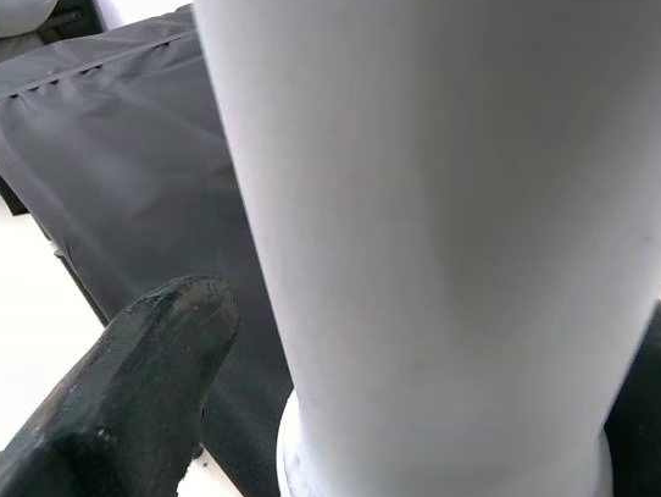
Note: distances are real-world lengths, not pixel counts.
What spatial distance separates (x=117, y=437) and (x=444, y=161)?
0.05m

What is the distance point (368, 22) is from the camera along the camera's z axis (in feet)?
0.14

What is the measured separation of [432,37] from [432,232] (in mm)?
19

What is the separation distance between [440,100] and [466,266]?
0.058 feet

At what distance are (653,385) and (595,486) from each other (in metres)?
0.02

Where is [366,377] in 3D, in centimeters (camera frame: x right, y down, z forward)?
(0.4, 1.5, 5.8)

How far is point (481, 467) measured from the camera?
0.06m

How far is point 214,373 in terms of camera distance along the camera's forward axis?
0.271ft

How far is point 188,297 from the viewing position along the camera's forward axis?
0.261 ft

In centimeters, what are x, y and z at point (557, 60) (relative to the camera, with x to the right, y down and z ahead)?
(2.0, -1.6, 4.2)

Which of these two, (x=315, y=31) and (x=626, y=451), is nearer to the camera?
(x=315, y=31)

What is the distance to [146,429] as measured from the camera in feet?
0.21

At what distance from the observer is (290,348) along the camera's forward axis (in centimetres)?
6.9

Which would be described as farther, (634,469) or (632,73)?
(634,469)

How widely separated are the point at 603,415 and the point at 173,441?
5.7 cm

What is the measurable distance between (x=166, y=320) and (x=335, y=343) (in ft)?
0.09

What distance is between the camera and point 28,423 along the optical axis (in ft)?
0.20

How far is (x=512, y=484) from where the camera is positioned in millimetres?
61

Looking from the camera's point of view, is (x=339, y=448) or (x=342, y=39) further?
(x=339, y=448)

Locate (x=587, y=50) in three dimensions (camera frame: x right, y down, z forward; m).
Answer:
(0.022, -0.017, 0.042)

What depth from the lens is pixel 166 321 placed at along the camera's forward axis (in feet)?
0.24
